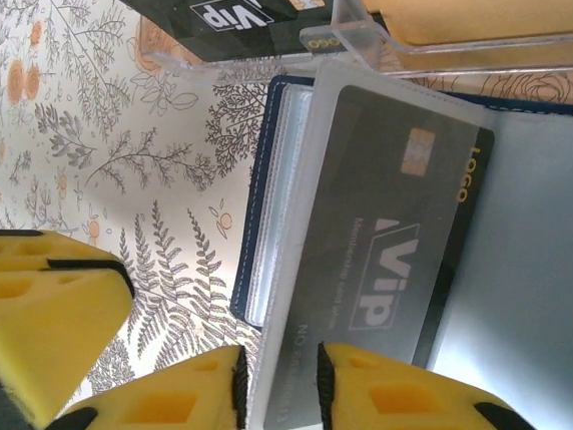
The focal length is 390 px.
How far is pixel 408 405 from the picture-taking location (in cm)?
7.3

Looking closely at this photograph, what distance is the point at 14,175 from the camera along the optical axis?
0.347m

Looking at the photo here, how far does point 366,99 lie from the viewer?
83 millimetres

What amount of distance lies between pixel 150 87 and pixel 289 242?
0.171 metres

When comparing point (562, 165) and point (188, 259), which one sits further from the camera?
point (188, 259)

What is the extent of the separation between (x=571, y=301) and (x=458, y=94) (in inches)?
2.56

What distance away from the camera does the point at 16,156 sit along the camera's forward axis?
0.343 meters

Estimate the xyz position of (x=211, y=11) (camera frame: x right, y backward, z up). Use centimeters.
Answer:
(-2.7, -13.9, 7.3)

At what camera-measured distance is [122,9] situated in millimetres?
233

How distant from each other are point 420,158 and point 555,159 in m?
0.041

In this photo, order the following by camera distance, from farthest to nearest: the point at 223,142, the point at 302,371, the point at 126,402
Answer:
the point at 223,142, the point at 302,371, the point at 126,402

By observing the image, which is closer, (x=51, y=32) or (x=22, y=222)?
(x=51, y=32)

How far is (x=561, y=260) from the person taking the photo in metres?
0.104

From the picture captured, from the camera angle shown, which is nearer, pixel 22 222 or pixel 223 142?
pixel 223 142

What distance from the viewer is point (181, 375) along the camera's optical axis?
75 millimetres

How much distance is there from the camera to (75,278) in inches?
4.28

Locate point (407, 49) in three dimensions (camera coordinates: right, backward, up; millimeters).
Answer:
(36, -118, 50)

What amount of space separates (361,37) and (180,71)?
0.378 feet

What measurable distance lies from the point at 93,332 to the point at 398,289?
84 millimetres

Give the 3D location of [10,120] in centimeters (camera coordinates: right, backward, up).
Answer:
(-25.4, -35.1, 8.7)

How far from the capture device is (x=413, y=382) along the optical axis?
0.072 m

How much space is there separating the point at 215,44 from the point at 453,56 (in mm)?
95

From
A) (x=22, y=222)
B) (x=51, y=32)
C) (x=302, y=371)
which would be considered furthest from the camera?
(x=22, y=222)
